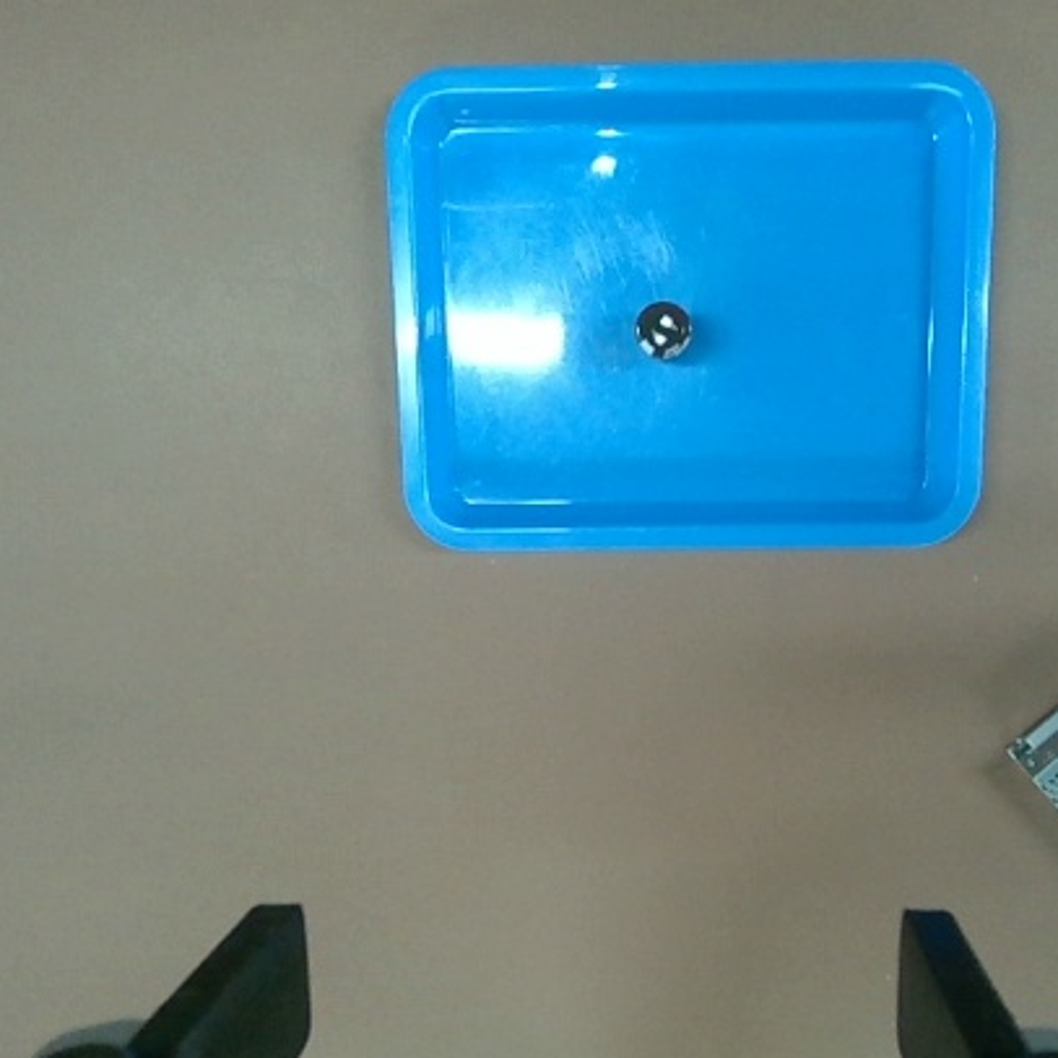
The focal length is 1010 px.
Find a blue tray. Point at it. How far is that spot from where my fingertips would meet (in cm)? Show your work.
Where the fingertips would meet: pixel (602, 966), depth ≈ 16.4 cm
Blue tray: pixel (952, 344), depth ≈ 57.6 cm
Ahead = object depth - fingertip depth = 57.6 - 16.4 = 41.2 cm
Right of the fingertips ≈ 17.4 cm
Down from the fingertips ≈ -20.0 cm
Total distance = sqrt(ahead^2 + right^2 + down^2) = sqrt(41.2^2 + 17.4^2 + (-20.0)^2) = 49.0 cm
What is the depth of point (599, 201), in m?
0.581
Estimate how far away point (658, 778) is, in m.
0.645
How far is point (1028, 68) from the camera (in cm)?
56.8
